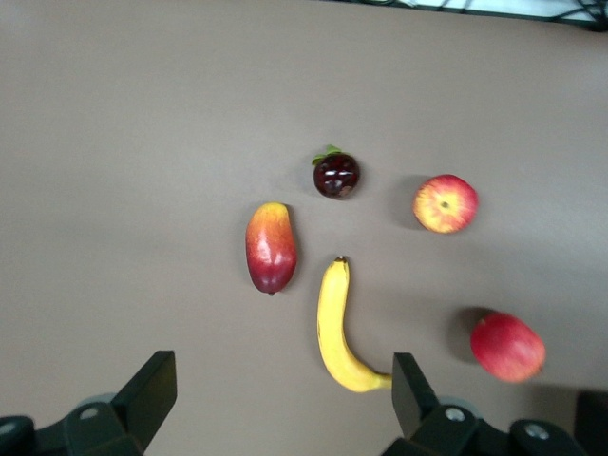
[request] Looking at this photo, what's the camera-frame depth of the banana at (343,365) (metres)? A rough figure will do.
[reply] About 0.49 m
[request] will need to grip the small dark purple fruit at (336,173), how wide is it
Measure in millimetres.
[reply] About 66 mm
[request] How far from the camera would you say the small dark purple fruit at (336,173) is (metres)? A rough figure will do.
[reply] About 0.46 m
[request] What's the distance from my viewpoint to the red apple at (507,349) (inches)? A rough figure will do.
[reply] About 17 in
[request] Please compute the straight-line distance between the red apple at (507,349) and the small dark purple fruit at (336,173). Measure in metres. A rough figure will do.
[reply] About 0.29 m
